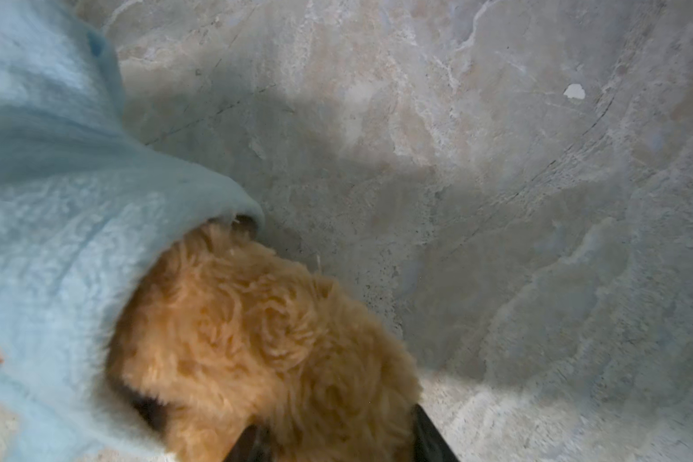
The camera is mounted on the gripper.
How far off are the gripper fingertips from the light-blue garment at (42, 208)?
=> Approx. 9.8 centimeters
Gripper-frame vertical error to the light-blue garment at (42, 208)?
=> Up by 6.2 centimeters
